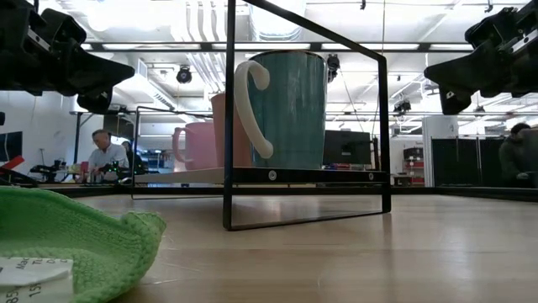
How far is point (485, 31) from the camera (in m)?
0.394
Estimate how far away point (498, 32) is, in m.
0.376
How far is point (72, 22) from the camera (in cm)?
38.9
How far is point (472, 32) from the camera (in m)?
0.416
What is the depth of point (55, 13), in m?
0.375
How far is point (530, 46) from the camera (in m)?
0.322
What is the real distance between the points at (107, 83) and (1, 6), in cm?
16.4
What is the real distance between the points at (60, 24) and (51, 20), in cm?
1.4
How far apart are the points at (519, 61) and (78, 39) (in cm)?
61.4
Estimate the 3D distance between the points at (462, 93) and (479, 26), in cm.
10.3
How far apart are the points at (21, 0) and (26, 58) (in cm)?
16.4
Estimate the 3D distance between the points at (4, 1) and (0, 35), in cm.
13.4
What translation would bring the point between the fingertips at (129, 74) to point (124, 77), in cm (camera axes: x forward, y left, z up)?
-0.5, 0.5, -0.6
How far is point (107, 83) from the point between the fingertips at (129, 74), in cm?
3.4
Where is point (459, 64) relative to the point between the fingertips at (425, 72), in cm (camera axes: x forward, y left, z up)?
-1.4, -3.8, 0.7
